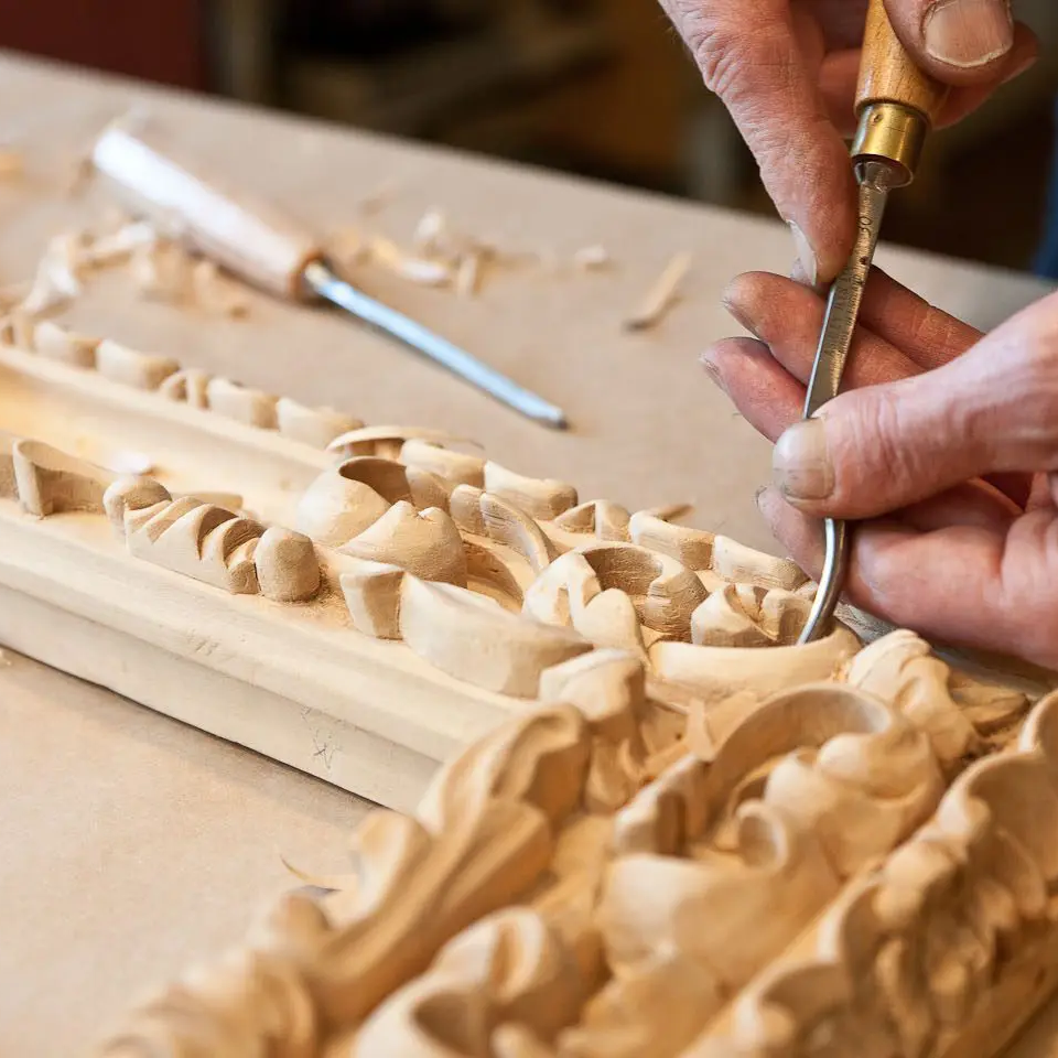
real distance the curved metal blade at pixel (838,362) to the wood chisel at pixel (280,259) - 315mm
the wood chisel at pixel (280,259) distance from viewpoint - 896mm
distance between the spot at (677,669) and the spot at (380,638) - 78mm
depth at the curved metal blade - 648mm
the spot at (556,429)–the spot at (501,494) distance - 158mm
